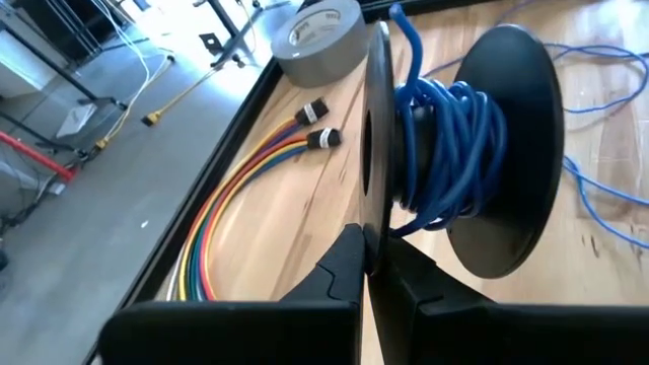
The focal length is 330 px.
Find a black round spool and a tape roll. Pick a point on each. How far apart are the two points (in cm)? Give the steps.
Black round spool: at (505, 69), depth ~ 9.9 cm
Tape roll: at (318, 46), depth ~ 42.3 cm
Difference across the image ~ 15.9 cm
Depth difference = 42.3 - 9.9 = 32.4 cm
Distance = sqrt(difference across the image**2 + depth difference**2) = sqrt(15.9**2 + 32.4**2) = 36.1 cm
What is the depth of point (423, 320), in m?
0.06
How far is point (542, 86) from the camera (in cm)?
8.3
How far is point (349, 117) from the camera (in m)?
0.40
